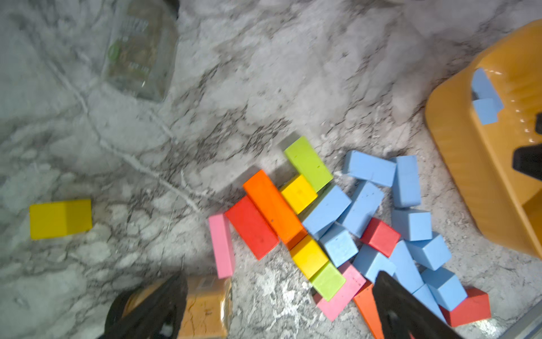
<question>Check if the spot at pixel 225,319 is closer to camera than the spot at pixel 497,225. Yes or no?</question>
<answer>Yes</answer>
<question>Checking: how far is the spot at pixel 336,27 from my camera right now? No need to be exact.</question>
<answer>About 24 centimetres</answer>
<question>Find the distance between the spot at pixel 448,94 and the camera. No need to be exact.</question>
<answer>About 21 centimetres</answer>
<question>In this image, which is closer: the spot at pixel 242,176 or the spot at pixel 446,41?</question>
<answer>The spot at pixel 242,176</answer>
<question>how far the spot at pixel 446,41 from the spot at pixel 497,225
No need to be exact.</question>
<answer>About 23 centimetres</answer>
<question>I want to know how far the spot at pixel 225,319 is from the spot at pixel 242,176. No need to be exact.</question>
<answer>About 13 centimetres</answer>
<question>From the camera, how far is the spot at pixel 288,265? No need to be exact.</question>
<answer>About 23 centimetres</answer>
